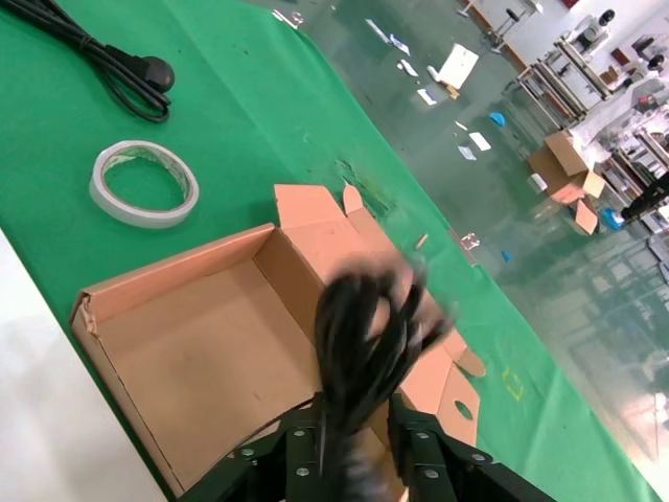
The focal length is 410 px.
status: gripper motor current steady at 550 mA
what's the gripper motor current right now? the gripper motor current is 550 mA.
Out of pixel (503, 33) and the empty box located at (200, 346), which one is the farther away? pixel (503, 33)
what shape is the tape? a round ring
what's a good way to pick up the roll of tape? put one finger of the gripper inside the hole and the other outside, then pinch the rim gently.
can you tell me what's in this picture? a black gripper holds a bundled black cable over an open cardboard box on a green surface, with a roll of tape and another cable nearby and a cluttered floor in the background.
